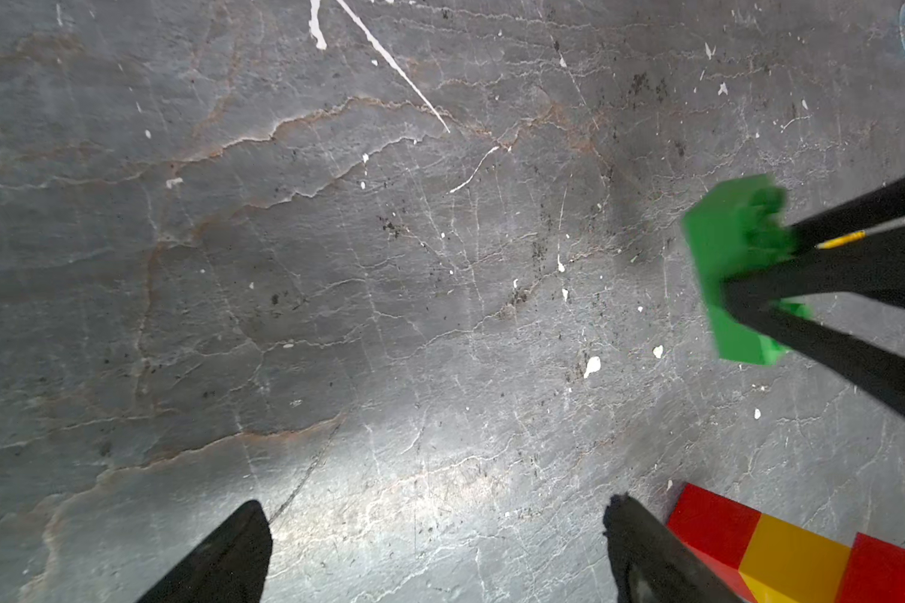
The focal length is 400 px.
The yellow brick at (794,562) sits 0.191 meters from the gripper's fingertips.
